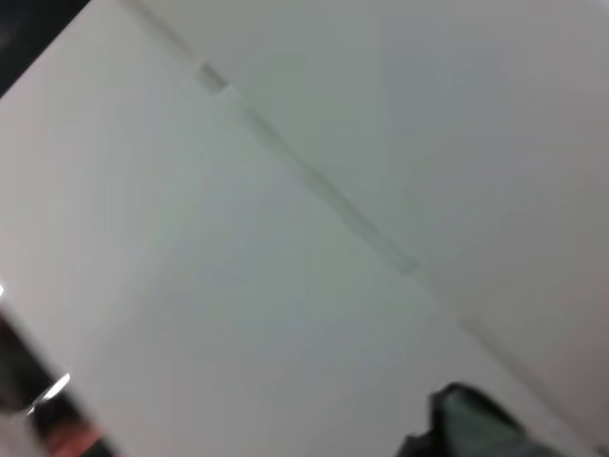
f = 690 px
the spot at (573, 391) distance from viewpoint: 79.1 cm
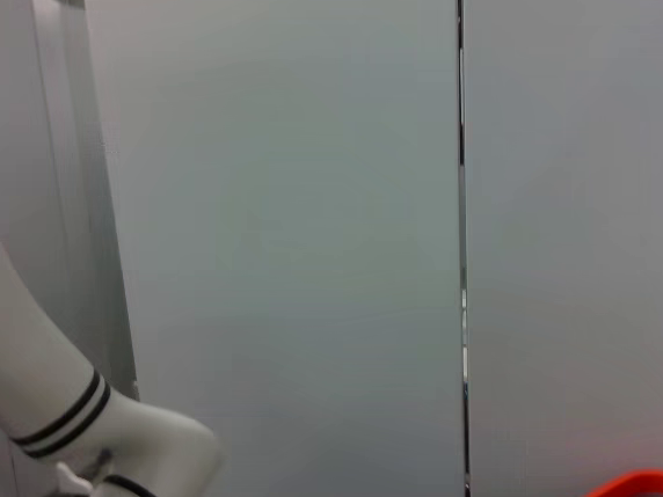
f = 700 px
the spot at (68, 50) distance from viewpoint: 256.4 cm
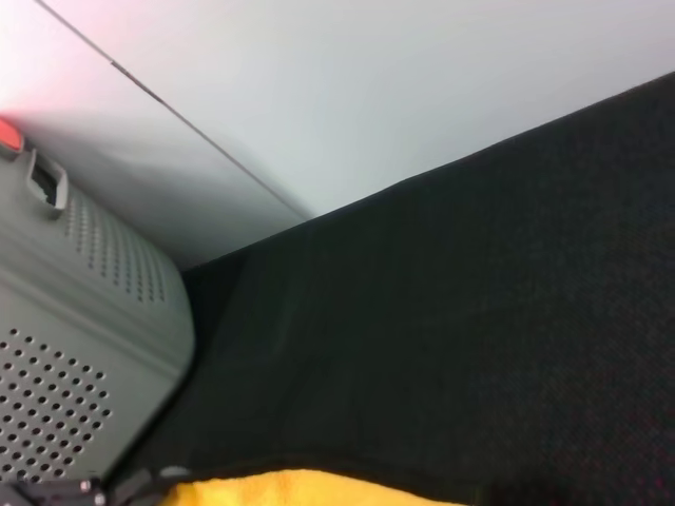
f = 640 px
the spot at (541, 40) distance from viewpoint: 41.4 cm
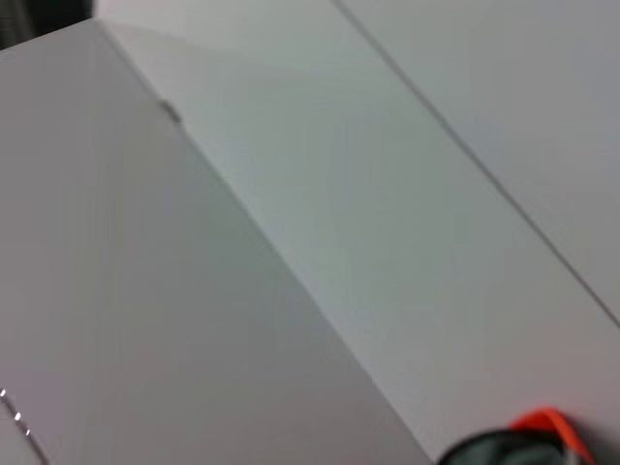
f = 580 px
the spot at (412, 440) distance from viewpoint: 84.4 cm
